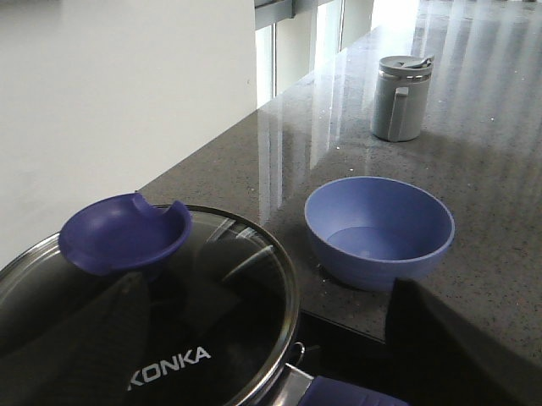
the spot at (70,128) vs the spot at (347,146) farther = The spot at (347,146).
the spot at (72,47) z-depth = 17in.
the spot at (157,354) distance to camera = 7in.
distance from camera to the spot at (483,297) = 16in.
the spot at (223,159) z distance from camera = 26in.
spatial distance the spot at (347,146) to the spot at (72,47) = 17in.
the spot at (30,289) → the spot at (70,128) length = 10in.
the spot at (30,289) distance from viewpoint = 9in.
